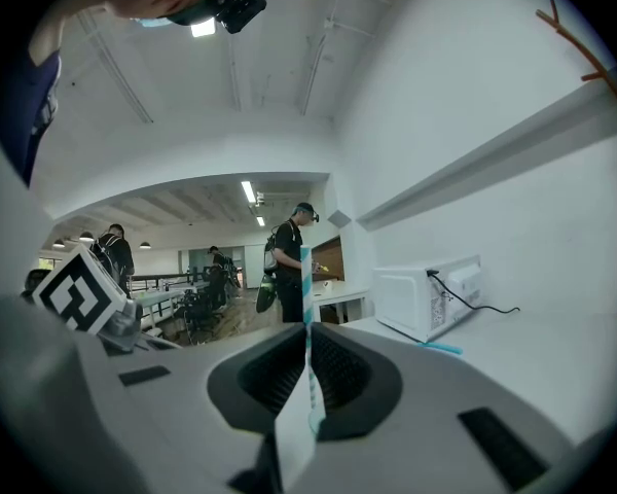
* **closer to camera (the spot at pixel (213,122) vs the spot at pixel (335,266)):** spot at pixel (213,122)
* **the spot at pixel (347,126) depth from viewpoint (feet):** 5
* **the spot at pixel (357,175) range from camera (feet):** 5
